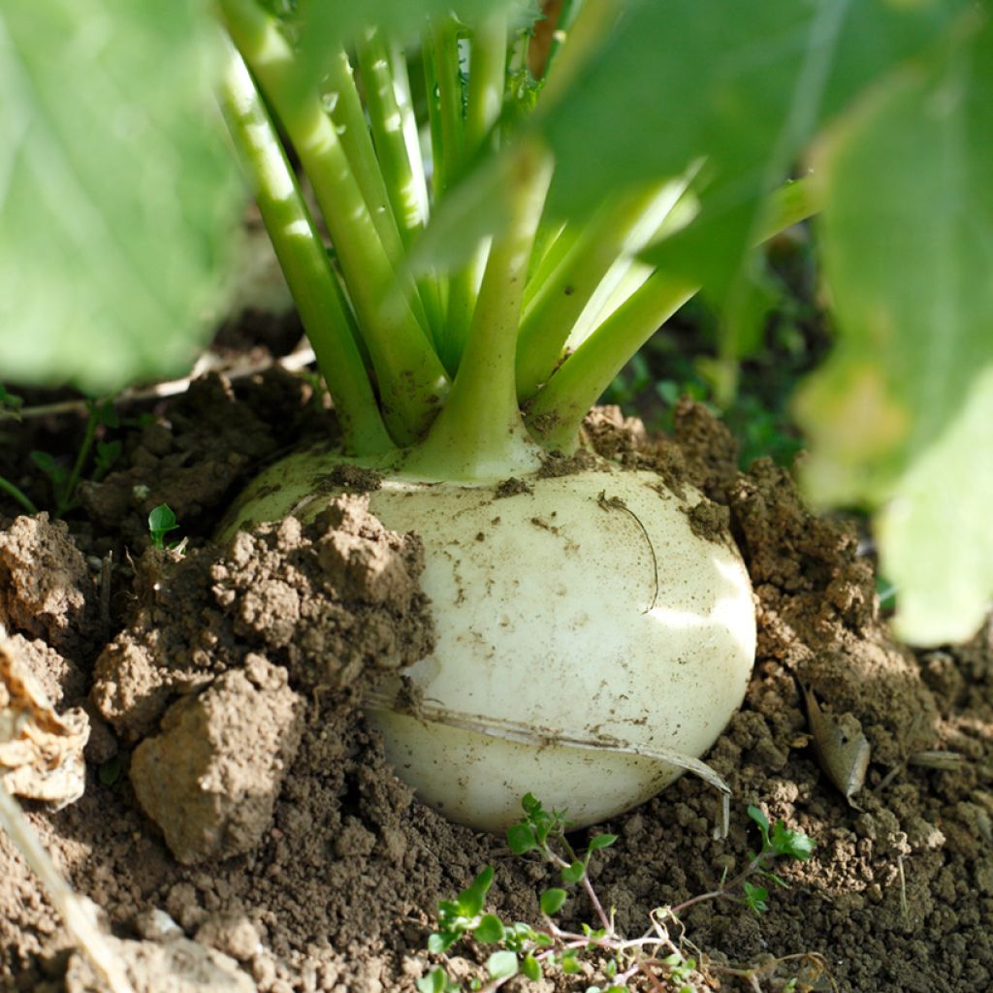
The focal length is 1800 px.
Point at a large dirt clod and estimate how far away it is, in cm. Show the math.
Location: (220, 762)
Endpoints: (171, 850), (276, 667)
Size in the image = sqrt((276 - 171)**2 + (850 - 667)**2) = 211 px
Physical size ~ 4.4 cm
Distance = focal length * physical size / size in the image = 1800 * 4.4 / 211 = 37.5 cm
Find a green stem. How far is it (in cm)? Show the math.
Location: (304, 260)
Endpoints: (230, 51), (375, 451)
Size in the image = sqrt((375 - 230)**2 + (451 - 51)**2) = 425 px
Physical size ~ 10.1 cm
Distance = focal length * physical size / size in the image = 1800 * 10.1 / 425 = 42.8 cm
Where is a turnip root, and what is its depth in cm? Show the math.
Location: (554, 636)
Endpoints: (237, 513), (737, 704)
Size in the image = sqrt((737 - 237)**2 + (704 - 513)**2) = 535 px
Physical size ~ 12.2 cm
Distance = focal length * physical size / size in the image = 1800 * 12.2 / 535 = 41.0 cm
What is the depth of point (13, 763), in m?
0.363
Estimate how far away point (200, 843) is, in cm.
37.1
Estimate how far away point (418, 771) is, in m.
0.407
